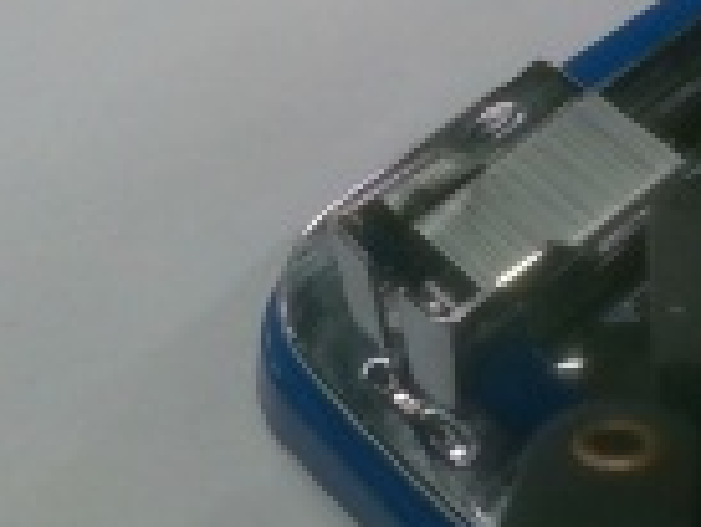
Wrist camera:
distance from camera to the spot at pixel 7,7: 0.175 m
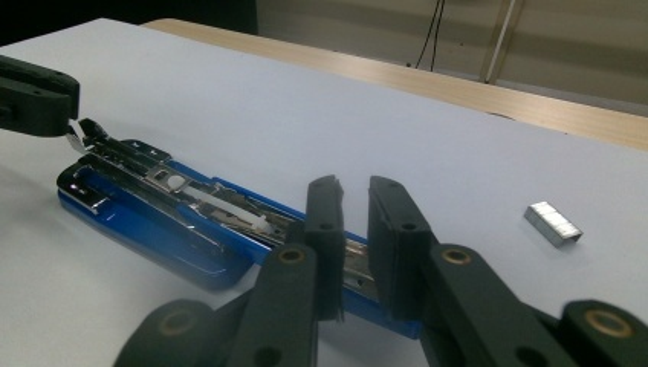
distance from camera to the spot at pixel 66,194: 0.184 m
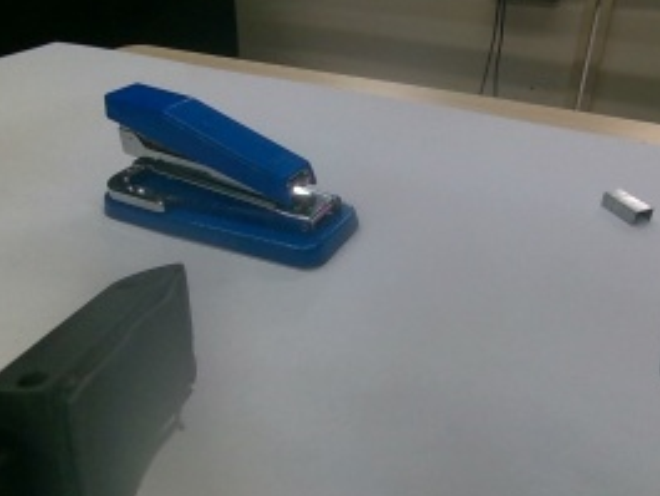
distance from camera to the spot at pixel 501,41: 1.377 m
